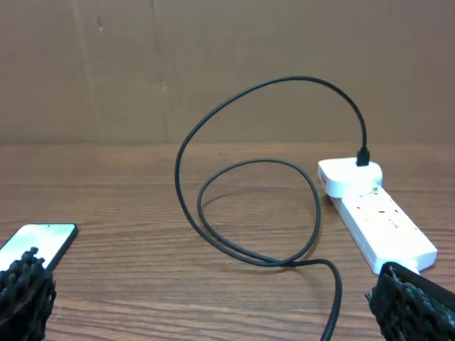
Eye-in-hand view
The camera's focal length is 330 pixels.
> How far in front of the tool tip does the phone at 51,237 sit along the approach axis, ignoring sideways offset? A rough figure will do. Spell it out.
Twenty-four centimetres.
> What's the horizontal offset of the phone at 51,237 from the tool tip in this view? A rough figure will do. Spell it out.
Left: twenty centimetres.
